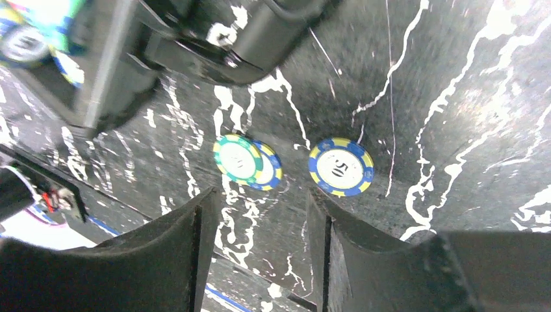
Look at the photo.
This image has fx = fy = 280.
distance camera to the spot at (500, 89)	121 mm
the spot at (106, 183)-the spot at (186, 121) closer to camera	The spot at (186, 121)
depth of the spot at (114, 64)	141 mm
the spot at (178, 105) distance to camera	207 mm
the spot at (15, 56) range from camera	166 mm
the spot at (509, 54) observed depth	114 mm
Euclidean the spot at (114, 64)–the spot at (509, 54)	179 mm
